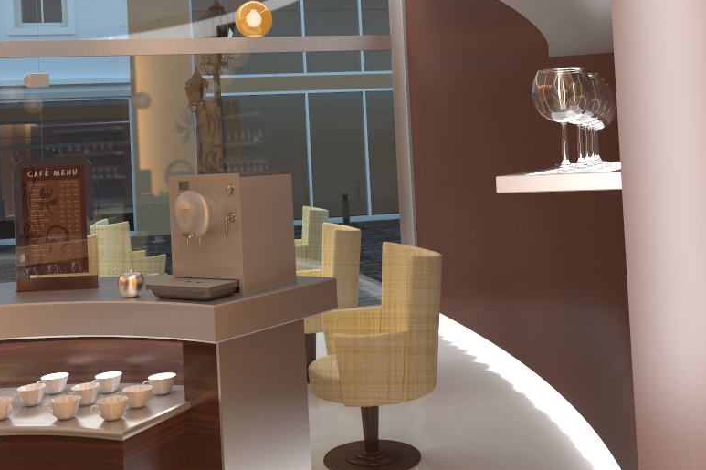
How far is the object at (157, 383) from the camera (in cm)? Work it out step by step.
Edge pixels: (143, 382), (174, 382)
Actual size ≈ 8.9 cm
Size in the image = 174 - 143 = 31 px
Focal length ≈ 810 px
Depth = focal length * actual size / size in the image = 810 * 8.9 / 31 = 232.5 cm
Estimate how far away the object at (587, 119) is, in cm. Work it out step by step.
Edge pixels: (593, 72), (581, 168)
Actual size ≈ 22.4 cm
Size in the image = sqrt((593 - 581)^2 + (168 - 72)^2) = 97 px
Depth = focal length * actual size / size in the image = 810 * 22.4 / 97 = 187.1 cm
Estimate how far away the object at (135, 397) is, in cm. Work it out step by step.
Edge pixels: (121, 391), (151, 391)
Actual size ≈ 8.3 cm
Size in the image = 151 - 121 = 30 px
Depth = focal length * actual size / size in the image = 810 * 8.3 / 30 = 224.1 cm
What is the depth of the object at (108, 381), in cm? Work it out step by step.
Edge pixels: (94, 379), (120, 379)
Actual size ≈ 7.6 cm
Size in the image = 120 - 94 = 26 px
Depth = focal length * actual size / size in the image = 810 * 7.6 / 26 = 236.8 cm
